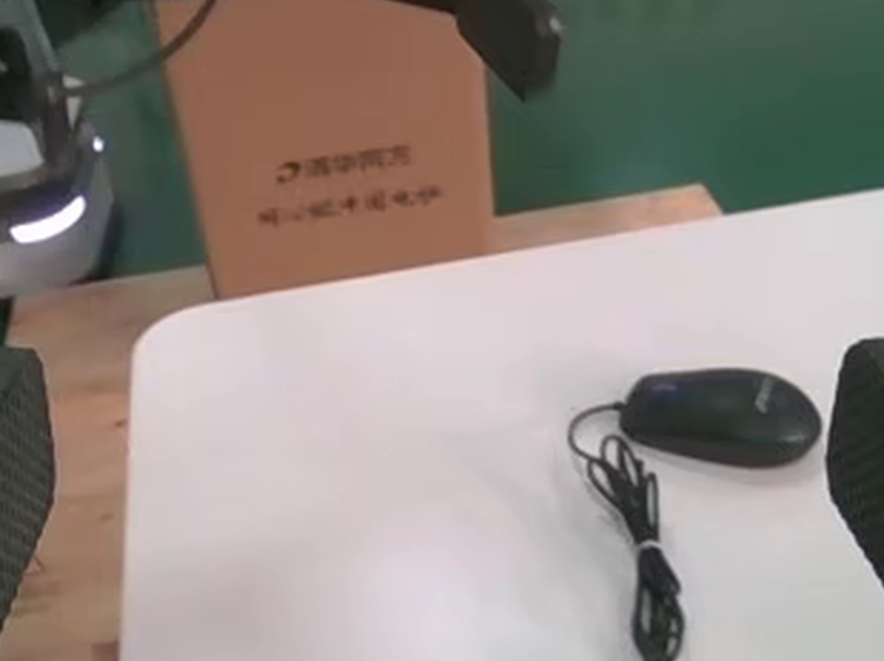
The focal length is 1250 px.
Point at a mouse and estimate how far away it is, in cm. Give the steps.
Location: (714, 414)
Opposite edges: (721, 371), (721, 462)
Size in pixels = 462 - 371 = 91 px
Physical size ≈ 5.2 cm
Distance from the camera = focal length * physical size / size in pixels = 1250 * 5.2 / 91 = 71.4 cm
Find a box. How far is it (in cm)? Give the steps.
Location: (326, 78)
Opposite edges: (188, 152), (486, 101)
Size in pixels = sqrt((486 - 188)^2 + (152 - 101)^2) = 302 px
Physical size ≈ 39.6 cm
Distance from the camera = focal length * physical size / size in pixels = 1250 * 39.6 / 302 = 163.9 cm
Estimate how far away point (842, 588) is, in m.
0.603
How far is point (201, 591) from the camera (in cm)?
63.2
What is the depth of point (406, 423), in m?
0.730
